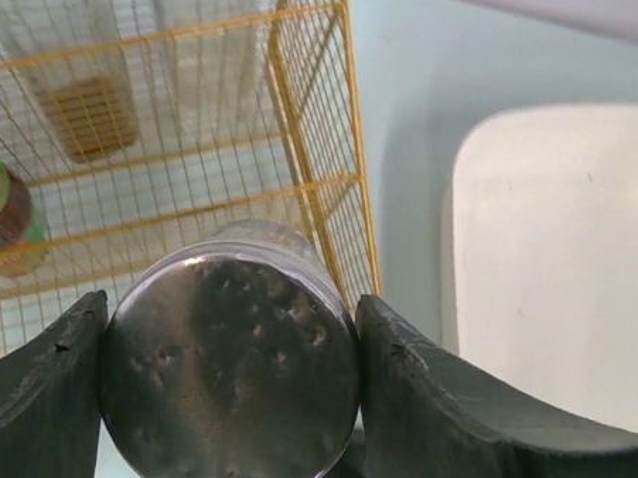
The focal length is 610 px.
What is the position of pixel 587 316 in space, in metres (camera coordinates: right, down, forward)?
(0.212, 0.061, 0.514)

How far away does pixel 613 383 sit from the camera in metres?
0.507

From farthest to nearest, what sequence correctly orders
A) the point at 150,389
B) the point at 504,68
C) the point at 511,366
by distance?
the point at 504,68 > the point at 511,366 > the point at 150,389

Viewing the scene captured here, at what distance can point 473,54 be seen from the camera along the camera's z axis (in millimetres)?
547

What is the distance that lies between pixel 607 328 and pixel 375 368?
1.489 feet

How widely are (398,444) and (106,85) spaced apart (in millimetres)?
285

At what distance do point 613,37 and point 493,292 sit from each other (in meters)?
0.271

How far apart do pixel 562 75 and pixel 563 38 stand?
3.7 cm

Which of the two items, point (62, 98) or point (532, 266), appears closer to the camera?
point (62, 98)

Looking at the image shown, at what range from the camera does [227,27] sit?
0.293 meters

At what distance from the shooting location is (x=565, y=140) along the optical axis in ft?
1.626

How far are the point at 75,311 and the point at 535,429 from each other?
0.091m

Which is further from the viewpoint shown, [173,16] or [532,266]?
[532,266]

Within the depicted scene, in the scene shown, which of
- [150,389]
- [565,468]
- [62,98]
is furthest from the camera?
[62,98]

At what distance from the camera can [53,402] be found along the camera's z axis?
0.283 feet

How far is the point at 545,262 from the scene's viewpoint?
51.6 centimetres

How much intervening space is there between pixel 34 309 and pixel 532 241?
15.58 inches

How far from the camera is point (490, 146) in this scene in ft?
1.542

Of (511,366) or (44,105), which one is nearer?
(44,105)

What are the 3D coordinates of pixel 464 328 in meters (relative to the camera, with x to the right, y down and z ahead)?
(0.093, 0.058, 0.409)

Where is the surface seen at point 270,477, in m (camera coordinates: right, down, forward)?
(-0.010, 0.050, 0.128)

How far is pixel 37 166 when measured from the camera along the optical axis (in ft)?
1.485

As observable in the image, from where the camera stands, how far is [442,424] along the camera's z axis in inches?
3.18
